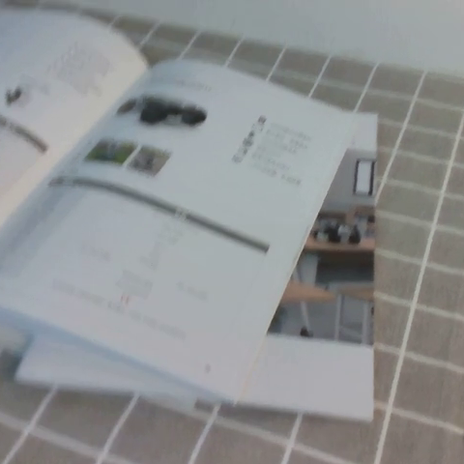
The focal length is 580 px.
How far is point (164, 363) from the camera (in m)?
0.35
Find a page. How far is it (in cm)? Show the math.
Pixel: (165, 237)
Edge pixels: (68, 165), (295, 263)
Size in pixels = sqrt((295 - 68)^2 + (263 - 165)^2) = 247 px
True size: about 18.6 cm
Depth = focal length * true size / size in pixels = 580 * 18.6 / 247 = 43.7 cm
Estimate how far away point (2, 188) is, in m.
0.42
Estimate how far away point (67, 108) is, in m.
0.46
